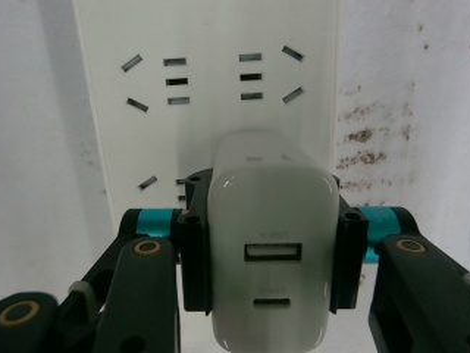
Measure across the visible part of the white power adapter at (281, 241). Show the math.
Real size ≈ 3.0 cm
Endpoints: (210, 241), (334, 241)
Size in the image = 334 - 210 = 124 px
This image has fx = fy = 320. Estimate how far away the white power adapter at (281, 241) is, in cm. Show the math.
Depth = focal length · real size / size in the image = 320 · 3.0 / 124 = 7.7 cm
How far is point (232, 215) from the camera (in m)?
0.074
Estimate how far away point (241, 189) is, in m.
0.072
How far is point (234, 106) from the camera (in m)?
0.111
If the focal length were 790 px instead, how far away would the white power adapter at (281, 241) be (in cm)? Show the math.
Depth = focal length · real size / size in the image = 790 · 3.0 / 124 = 19.1 cm
